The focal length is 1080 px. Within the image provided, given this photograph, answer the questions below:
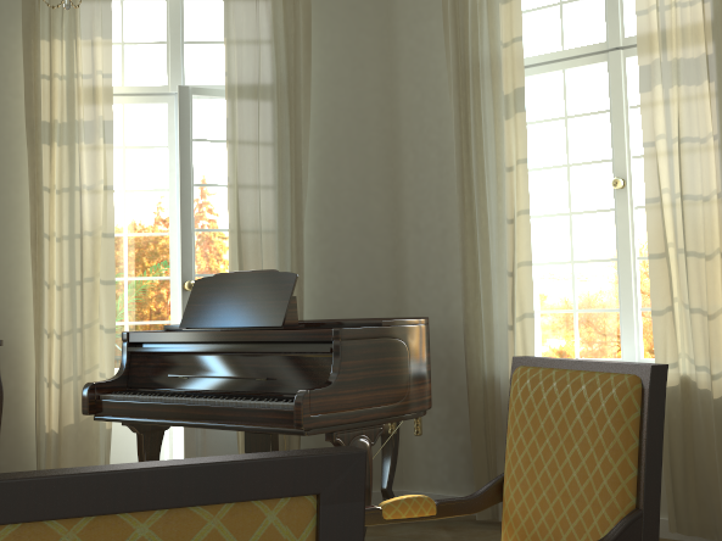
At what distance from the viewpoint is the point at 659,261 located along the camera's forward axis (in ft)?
18.3

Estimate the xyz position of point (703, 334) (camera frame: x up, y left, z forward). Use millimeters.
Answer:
(-317, -1707, 5436)

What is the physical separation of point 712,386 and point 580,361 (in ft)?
9.35

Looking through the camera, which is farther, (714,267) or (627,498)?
(714,267)

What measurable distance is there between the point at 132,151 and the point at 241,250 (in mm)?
1165

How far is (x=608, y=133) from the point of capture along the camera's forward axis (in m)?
6.31

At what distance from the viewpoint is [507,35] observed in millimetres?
6121

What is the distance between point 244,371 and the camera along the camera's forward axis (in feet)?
16.4

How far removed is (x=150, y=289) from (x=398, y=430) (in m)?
1.93

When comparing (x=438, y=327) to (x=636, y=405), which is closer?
(x=636, y=405)

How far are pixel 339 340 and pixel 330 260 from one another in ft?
7.51

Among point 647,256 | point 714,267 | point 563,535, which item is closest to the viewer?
point 563,535

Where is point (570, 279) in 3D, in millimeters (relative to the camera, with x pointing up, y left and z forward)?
(-52, -1246, 6459)

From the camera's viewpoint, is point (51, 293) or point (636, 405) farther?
point (51, 293)

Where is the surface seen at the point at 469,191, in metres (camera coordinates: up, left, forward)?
(0.46, -0.64, 6.33)

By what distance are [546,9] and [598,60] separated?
0.51 meters

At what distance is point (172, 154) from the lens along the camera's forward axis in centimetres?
711

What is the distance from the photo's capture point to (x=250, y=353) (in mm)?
4982

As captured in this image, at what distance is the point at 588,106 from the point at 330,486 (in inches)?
220

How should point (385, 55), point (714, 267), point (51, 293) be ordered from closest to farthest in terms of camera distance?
point (714, 267), point (51, 293), point (385, 55)

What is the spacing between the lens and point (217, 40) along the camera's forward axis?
7.18 metres

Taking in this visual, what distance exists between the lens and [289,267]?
671 centimetres

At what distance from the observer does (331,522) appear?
43.7 inches
